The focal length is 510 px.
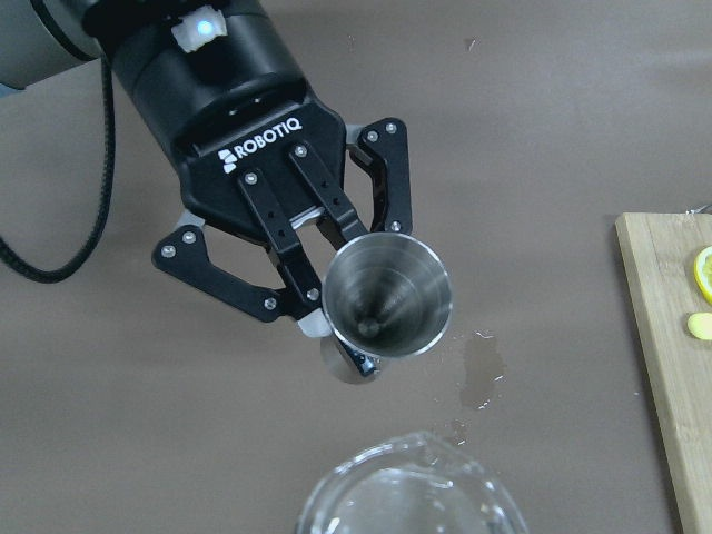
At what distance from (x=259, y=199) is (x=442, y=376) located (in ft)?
0.772

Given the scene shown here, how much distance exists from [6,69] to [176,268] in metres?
0.241

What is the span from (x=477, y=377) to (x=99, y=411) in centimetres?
28.8

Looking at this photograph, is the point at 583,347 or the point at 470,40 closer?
the point at 583,347

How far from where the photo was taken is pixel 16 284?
419 millimetres

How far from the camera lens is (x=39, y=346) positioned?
0.401 m

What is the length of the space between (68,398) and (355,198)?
0.922 feet

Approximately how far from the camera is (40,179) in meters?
0.462

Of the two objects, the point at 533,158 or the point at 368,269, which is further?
the point at 533,158

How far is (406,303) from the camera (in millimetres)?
223

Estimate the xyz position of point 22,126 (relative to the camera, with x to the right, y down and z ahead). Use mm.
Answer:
(-316, -132, 485)

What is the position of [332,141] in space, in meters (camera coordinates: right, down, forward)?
(-0.012, -0.060, 0.249)

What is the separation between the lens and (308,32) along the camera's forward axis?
55.0 cm

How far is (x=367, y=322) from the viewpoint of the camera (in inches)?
9.84

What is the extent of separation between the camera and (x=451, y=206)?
1.536 ft

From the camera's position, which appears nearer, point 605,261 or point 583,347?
point 583,347

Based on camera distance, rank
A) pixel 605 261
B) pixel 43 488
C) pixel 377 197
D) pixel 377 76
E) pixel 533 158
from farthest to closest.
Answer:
pixel 377 76, pixel 533 158, pixel 605 261, pixel 43 488, pixel 377 197

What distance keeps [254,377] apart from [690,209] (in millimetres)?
419

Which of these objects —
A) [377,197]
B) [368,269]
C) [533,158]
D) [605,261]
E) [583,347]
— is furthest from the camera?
[533,158]

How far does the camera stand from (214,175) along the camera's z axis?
23.4 cm

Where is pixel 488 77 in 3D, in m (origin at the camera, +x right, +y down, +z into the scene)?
(0.137, -0.195, 0.534)

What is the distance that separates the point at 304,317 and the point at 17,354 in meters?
0.293

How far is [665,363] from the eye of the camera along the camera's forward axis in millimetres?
398
